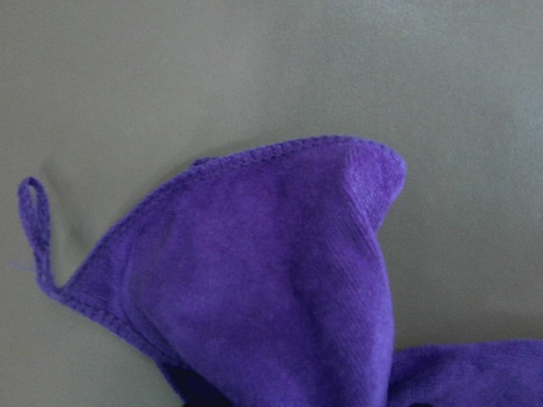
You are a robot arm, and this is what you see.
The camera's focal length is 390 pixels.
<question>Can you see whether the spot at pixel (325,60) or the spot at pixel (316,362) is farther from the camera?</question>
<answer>spot at pixel (325,60)</answer>
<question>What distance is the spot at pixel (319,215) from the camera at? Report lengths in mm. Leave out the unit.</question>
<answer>121</answer>
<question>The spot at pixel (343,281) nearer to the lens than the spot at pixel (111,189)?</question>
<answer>yep</answer>
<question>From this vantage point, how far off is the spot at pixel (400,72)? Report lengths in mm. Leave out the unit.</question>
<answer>155</answer>
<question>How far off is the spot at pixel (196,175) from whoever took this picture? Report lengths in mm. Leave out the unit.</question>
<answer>143</answer>
